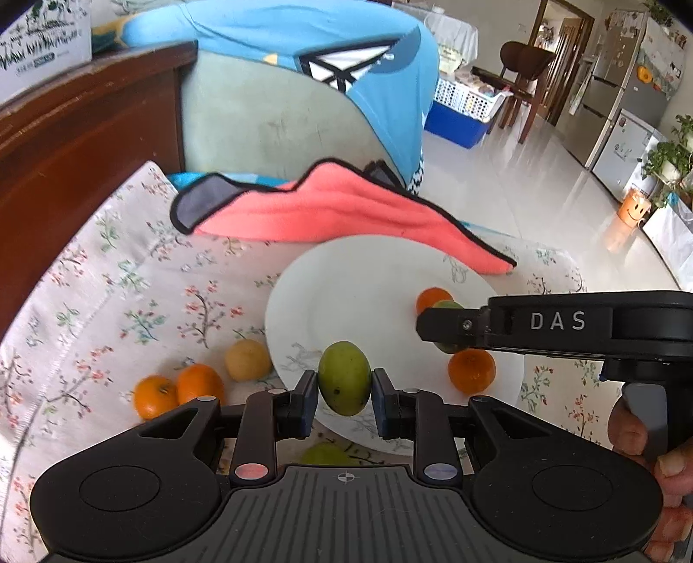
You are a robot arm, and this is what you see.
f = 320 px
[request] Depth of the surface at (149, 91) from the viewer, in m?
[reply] 0.251 m from the camera.
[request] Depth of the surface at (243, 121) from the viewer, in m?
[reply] Roughly 0.346 m from the viewpoint.
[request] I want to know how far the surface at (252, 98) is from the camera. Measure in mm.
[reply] 323 mm, roughly.
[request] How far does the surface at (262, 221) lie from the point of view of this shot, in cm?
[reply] Roughly 28.9 cm.
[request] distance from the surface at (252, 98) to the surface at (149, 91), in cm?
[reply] Looks like 12.7 cm.
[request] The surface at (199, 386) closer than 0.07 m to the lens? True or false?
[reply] False
